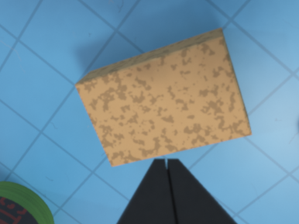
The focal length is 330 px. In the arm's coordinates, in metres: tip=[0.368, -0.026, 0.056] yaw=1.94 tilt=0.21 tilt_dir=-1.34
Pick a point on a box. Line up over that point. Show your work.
Box: pixel (166, 100)
Spot straight below the gripper: (177, 117)
Offset right in the picture: about -0.006 m
Offset up in the picture: about 0.008 m
Picture right, in the arm's axes = (cos(yaw), sin(yaw)) = (cos(1.94), sin(1.94)) = (-0.361, 0.933)
Picture up, in the arm's axes = (-sin(yaw), cos(yaw)) = (-0.933, -0.361)
Move = offset right * picture right + offset up * picture up = -0.006 * (-0.361, 0.933) + 0.008 * (-0.933, -0.361) = (-0.005, -0.008) m
Goal = tip + move = (0.368, -0.026) + (-0.005, -0.008) = (0.363, -0.034) m
Length of the move = sqrt((-0.005)^2 + (-0.008)^2) = 0.009 m
Lined up before moving (within 0.02 m)? 0.009 < 0.02, so yes
